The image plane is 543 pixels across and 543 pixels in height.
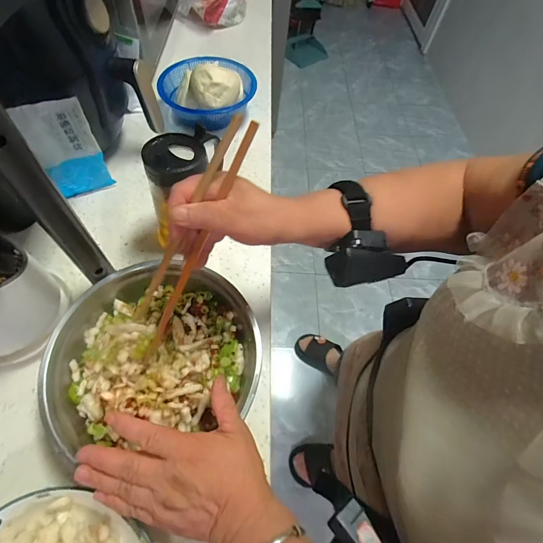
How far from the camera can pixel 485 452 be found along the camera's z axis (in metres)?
0.22

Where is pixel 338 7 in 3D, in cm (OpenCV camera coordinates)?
(48.8, -194.6, 222.7)

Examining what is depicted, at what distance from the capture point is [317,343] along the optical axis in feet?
3.84

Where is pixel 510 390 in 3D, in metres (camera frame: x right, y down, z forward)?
(0.147, 0.072, 0.220)

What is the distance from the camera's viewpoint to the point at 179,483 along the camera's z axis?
0.28 meters

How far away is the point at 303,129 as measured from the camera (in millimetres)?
1699

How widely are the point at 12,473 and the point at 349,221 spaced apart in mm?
414

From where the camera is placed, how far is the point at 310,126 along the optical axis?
1705 mm

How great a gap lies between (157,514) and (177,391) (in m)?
0.10

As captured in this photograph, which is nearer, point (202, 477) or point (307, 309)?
point (202, 477)

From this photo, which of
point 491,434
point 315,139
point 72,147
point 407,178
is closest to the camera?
point 491,434

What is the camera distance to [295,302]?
4.101 ft

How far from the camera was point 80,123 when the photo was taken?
0.42m

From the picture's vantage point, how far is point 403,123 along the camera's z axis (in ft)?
5.97

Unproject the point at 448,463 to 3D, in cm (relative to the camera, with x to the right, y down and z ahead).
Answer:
(11.4, 12.3, 23.5)

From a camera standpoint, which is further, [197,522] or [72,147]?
[72,147]

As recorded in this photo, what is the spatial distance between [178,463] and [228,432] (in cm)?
4.6

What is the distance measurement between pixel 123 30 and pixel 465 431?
2.254 ft

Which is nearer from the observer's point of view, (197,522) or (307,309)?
(197,522)

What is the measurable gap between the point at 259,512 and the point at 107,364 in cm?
19.3

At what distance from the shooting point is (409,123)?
1.82 meters

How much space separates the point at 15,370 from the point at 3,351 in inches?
1.60

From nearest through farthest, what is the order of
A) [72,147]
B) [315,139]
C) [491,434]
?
[491,434] → [72,147] → [315,139]
